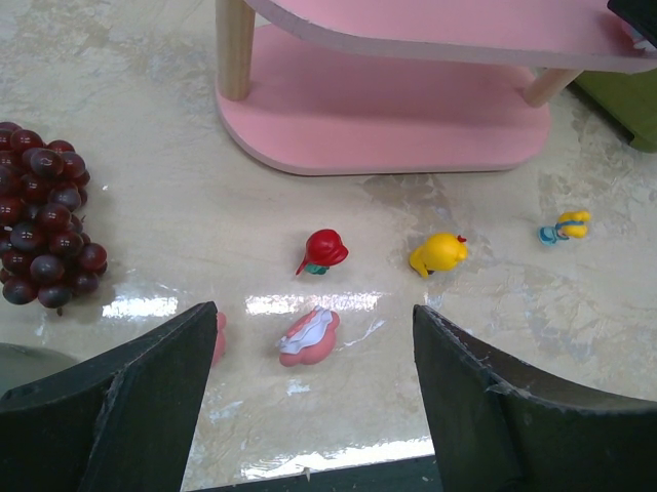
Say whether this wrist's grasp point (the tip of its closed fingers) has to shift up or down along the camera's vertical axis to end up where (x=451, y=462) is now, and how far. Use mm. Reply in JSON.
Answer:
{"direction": "down", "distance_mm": 32}

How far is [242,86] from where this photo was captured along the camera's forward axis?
0.37 metres

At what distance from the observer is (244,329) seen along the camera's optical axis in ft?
1.16

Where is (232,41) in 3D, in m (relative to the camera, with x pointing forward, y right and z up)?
(0.315, -0.081, 0.165)

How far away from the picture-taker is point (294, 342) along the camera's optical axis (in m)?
0.31

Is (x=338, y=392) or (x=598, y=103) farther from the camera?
(x=598, y=103)

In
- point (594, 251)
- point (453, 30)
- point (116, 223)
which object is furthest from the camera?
point (594, 251)

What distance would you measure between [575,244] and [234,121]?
1.351 feet

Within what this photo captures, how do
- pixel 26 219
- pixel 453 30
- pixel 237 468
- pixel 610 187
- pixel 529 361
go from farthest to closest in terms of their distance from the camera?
1. pixel 610 187
2. pixel 529 361
3. pixel 237 468
4. pixel 26 219
5. pixel 453 30

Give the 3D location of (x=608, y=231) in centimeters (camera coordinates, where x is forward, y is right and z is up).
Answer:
(49.5, 34.2, 2.3)

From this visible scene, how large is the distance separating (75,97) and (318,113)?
232mm

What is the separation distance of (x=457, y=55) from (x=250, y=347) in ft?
0.91

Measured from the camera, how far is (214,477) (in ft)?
1.03

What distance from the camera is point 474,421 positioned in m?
0.09

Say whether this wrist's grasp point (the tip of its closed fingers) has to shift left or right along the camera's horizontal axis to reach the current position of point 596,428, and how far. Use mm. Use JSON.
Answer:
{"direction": "right", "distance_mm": 41}

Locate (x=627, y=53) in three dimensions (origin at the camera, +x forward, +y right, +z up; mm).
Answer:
(290, 214, 143)

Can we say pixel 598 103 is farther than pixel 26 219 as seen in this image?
Yes

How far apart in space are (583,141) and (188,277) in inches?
20.64

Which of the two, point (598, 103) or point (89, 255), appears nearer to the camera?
point (89, 255)

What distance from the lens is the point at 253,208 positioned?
0.39m

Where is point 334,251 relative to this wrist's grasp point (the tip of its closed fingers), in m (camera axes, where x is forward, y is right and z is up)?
(0.193, 0.007, 0.022)

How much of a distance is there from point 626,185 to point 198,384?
60.3 cm

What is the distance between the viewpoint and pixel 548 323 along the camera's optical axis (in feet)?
1.42

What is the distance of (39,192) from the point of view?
0.29 meters

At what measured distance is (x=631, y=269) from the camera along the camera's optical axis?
486 mm

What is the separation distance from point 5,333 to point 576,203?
601 mm

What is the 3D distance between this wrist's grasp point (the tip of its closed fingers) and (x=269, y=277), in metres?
0.23
